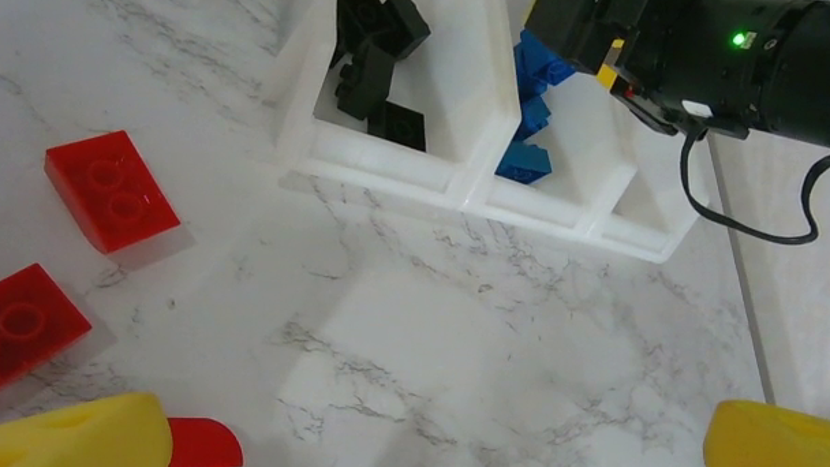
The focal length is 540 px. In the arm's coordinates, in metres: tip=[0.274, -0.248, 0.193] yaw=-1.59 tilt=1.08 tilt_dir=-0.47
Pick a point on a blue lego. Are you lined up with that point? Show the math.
Blue lego: pixel (534, 111)
Where the gripper would land if it went straight down: (191, 452)
Gap right in the image: about 0.201 m
Gap up in the image: about 0.255 m
Image right, in the arm's axes = (cos(yaw), sin(yaw)) = (cos(-1.59), sin(-1.59)) = (-0.019, -1.000)
Image up, in the arm's axes = (-sin(yaw), cos(yaw)) = (1.000, -0.019)
Move = gap right * image right + gap up * image up = 0.201 * (-0.019, -1.000) + 0.255 * (1.000, -0.019) = (0.251, -0.206) m
New position = tip + move = (0.274, -0.248) + (0.251, -0.206) = (0.525, -0.454) m
Distance to move = sqrt(0.251^2 + (-0.206)^2) = 0.325 m
Lined up (within 0.02 m)? 0.325 >= 0.02, so no
